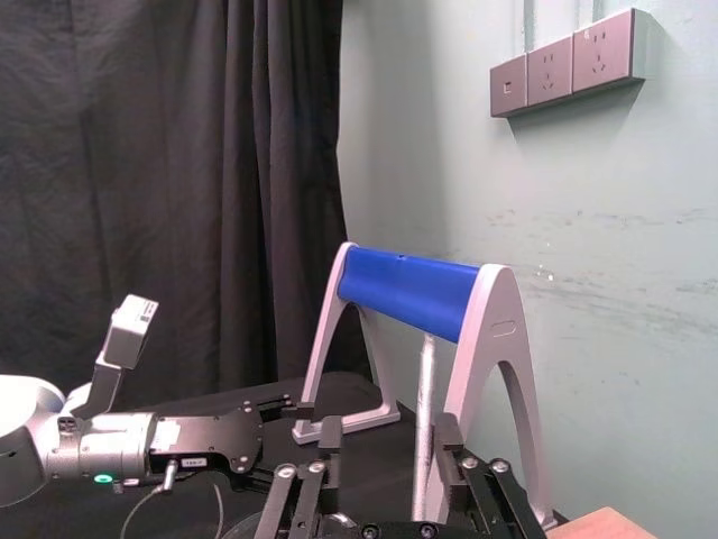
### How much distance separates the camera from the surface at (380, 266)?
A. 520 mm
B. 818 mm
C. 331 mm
A

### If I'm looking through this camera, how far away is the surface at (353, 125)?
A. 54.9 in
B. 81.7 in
A

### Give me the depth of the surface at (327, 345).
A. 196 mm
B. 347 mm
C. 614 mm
C

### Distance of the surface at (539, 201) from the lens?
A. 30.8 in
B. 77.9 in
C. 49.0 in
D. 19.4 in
A

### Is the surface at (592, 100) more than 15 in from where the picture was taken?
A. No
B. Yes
B

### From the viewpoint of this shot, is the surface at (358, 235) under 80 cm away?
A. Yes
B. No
B

